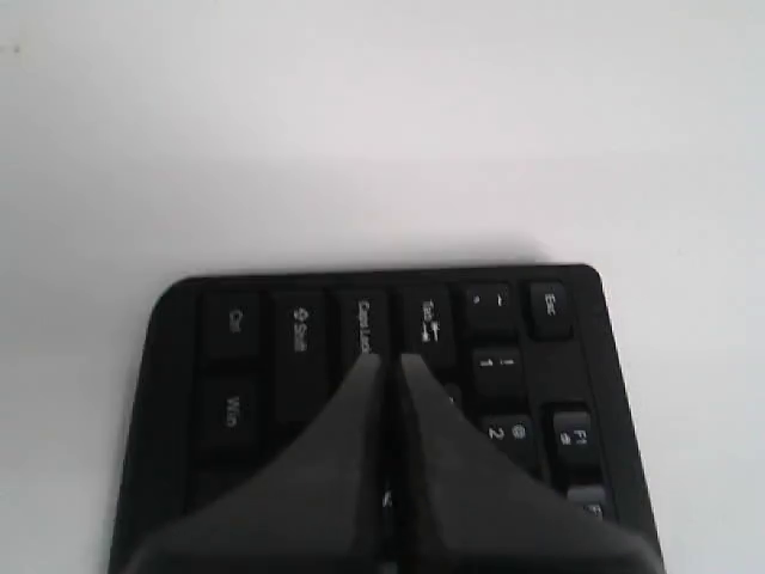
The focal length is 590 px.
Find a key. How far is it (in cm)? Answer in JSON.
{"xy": [301, 377], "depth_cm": 16.5}
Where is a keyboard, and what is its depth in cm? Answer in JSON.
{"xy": [248, 355], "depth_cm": 16.7}
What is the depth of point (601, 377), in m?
0.175
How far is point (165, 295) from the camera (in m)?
0.177
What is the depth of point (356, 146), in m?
0.219
